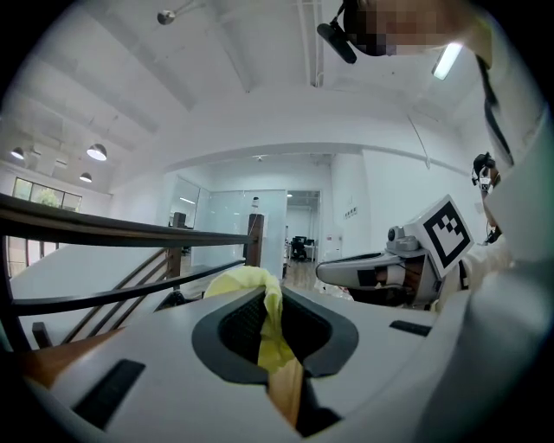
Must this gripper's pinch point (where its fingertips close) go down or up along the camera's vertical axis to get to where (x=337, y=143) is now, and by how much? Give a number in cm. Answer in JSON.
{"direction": "up", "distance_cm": 103.4}

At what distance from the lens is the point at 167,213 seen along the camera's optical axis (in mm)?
2601

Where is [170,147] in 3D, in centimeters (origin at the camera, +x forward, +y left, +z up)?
(209.0, 219.3, 156.0)

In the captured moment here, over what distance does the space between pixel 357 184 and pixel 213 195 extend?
4.07 m

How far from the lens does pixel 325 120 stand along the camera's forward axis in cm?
147.0

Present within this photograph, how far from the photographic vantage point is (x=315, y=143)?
4.812 ft

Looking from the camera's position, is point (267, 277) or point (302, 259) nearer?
point (267, 277)

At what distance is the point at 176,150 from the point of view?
2.02 m

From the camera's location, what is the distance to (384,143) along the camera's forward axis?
4.166ft

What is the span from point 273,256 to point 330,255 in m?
1.62

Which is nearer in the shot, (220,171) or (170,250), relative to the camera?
(170,250)

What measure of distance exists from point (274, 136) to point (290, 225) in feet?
13.47

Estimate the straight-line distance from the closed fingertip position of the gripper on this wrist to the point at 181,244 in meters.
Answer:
0.59

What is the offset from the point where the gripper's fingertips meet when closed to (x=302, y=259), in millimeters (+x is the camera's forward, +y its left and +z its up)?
(5835, -1261, -1718)

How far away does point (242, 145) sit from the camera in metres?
1.66

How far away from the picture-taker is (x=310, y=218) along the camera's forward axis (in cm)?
515.0

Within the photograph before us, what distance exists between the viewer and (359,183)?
1.54 metres

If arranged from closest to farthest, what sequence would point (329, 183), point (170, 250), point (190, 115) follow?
point (170, 250)
point (190, 115)
point (329, 183)

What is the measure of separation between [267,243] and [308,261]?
312.6 centimetres

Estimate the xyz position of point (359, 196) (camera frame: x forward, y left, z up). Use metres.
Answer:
(1.547, -1.116, 0.330)

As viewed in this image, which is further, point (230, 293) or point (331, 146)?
point (331, 146)

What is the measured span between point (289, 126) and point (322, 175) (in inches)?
83.74

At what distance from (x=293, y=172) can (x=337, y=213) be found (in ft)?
5.58

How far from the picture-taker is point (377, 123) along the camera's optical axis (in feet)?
4.33

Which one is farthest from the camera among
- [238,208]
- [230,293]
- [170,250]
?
[238,208]

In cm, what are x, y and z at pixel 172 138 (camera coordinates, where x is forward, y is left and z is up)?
(214.2, 226.4, 184.8)

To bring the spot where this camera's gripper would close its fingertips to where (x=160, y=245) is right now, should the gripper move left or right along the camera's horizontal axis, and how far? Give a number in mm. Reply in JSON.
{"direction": "left", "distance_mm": 452}
